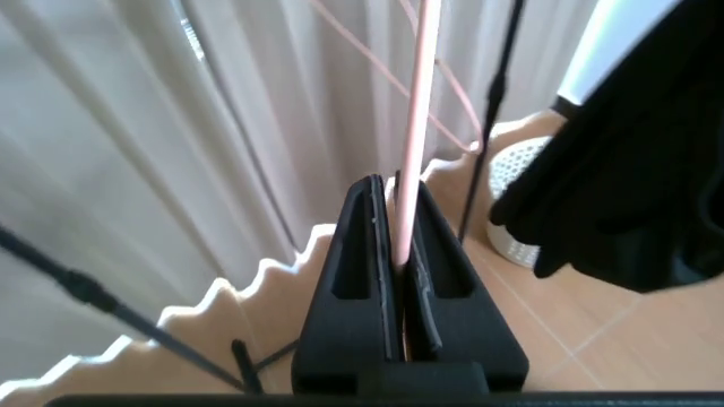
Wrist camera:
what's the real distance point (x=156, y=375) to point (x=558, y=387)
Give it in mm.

1281 mm

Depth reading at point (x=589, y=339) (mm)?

1166 mm

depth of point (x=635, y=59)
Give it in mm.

404 mm

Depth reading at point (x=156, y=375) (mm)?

1225 mm

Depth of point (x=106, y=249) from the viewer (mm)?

963 mm

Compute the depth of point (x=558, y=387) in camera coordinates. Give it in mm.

1091 mm

